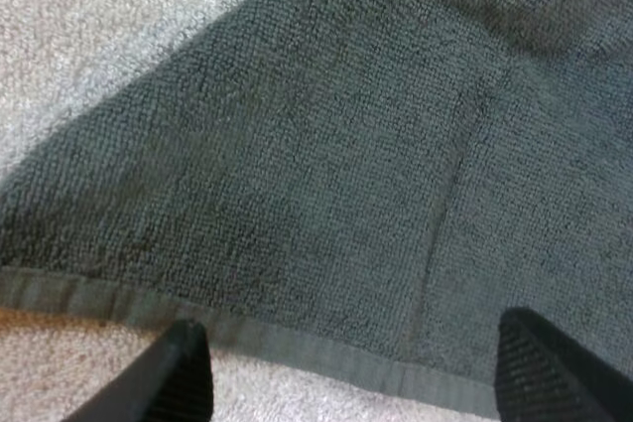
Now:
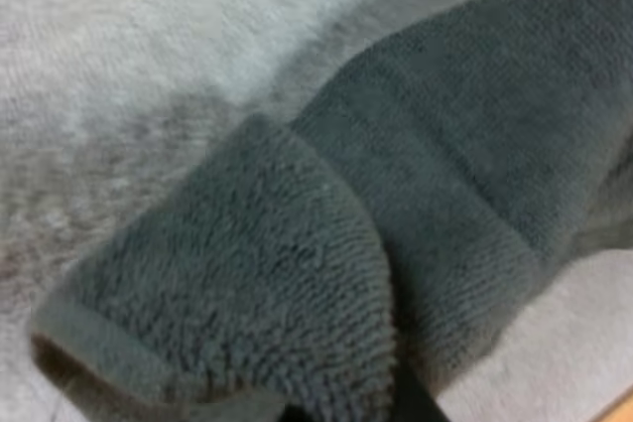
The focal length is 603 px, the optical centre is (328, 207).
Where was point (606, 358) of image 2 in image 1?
out of view
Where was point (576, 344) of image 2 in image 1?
out of view
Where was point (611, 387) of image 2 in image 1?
out of view
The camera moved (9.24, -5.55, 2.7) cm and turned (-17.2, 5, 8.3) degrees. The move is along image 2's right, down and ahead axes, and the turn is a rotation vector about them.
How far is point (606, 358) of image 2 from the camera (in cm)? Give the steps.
In image 1: out of view, so can't triangulate
Depth by eye ≈ 31.9 cm
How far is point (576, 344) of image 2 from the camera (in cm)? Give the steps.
In image 1: out of view, so can't triangulate
Depth by eye ≈ 30.8 cm
